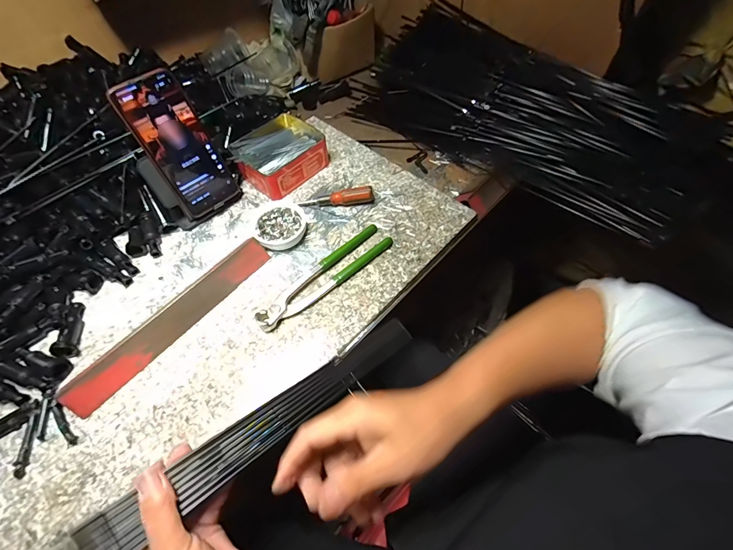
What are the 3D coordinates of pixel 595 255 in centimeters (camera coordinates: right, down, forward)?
(68.1, -5.8, 104.7)

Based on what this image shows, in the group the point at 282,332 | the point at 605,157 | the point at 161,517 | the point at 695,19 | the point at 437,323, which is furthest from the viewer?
the point at 437,323

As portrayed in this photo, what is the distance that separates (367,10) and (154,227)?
58.5 cm

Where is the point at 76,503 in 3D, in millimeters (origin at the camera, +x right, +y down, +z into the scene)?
(-271, 213, 329)

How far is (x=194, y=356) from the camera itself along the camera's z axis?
0.40 m

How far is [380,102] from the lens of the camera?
2.183ft

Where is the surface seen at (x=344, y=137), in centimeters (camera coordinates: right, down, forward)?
(-3.8, -23.8, 61.0)

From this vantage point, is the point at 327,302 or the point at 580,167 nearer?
the point at 327,302

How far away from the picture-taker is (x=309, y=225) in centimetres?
50.5

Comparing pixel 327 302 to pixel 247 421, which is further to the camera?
pixel 327 302

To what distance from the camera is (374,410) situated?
250 millimetres

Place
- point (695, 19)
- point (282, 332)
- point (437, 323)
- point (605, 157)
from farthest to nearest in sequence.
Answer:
1. point (437, 323)
2. point (695, 19)
3. point (605, 157)
4. point (282, 332)

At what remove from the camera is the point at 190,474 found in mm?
276

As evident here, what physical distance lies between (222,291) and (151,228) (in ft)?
0.48

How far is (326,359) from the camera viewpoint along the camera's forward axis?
15.60 inches

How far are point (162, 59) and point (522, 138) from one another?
636 mm

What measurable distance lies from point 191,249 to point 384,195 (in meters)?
0.29

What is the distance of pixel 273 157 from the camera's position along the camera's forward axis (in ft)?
1.78

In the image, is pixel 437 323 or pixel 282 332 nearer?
pixel 282 332

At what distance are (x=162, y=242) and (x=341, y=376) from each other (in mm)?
328

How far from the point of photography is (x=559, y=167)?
20.82 inches

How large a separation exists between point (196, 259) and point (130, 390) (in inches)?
6.91

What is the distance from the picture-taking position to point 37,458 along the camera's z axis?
34.8 cm
